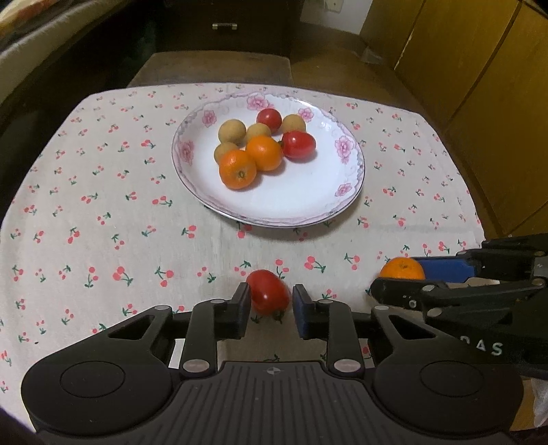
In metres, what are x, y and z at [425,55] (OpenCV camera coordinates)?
(0.578, -0.669, 0.672)

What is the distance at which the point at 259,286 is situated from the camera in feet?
0.511

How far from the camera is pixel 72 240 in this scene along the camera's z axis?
0.180 meters

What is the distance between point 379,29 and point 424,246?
1.248m

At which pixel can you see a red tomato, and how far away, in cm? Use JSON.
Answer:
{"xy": [268, 291], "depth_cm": 15.4}

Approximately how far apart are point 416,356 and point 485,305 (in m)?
0.053

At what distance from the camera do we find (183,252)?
0.199 meters

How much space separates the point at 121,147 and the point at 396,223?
0.315 meters

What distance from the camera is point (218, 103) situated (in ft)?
0.839

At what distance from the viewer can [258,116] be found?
261mm

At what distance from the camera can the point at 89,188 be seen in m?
0.209

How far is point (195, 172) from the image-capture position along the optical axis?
0.220m

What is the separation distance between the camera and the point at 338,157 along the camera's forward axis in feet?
0.852

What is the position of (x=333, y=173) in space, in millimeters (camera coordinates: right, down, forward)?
(62, -59, 253)

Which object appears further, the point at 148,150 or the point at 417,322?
the point at 148,150

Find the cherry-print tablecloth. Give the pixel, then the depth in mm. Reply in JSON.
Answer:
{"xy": [103, 205], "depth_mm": 204}

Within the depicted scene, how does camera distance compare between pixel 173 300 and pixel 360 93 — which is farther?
pixel 360 93

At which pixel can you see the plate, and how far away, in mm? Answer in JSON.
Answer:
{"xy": [353, 192], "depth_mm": 215}

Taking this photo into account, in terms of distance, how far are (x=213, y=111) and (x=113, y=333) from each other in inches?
9.79

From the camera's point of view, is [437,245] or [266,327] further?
[437,245]
